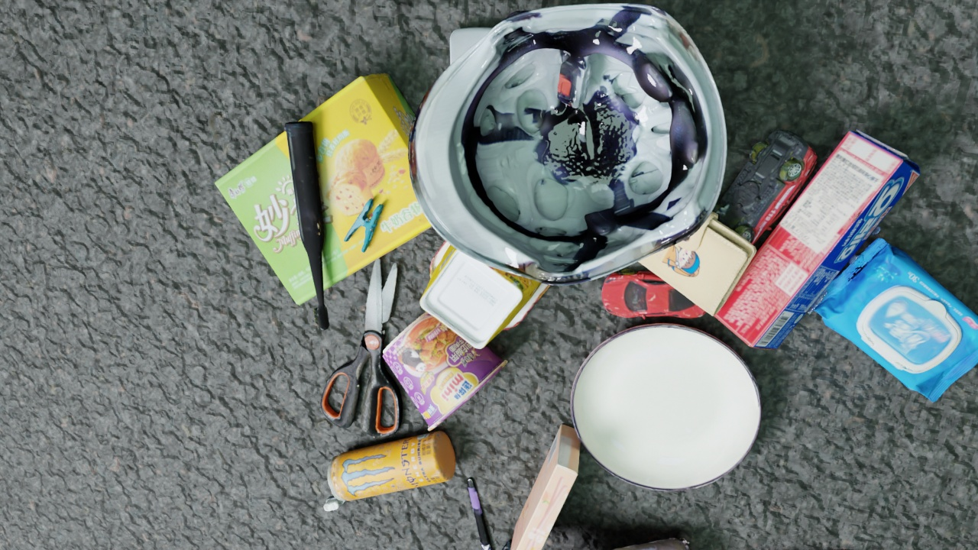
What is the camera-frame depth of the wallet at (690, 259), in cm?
66.3
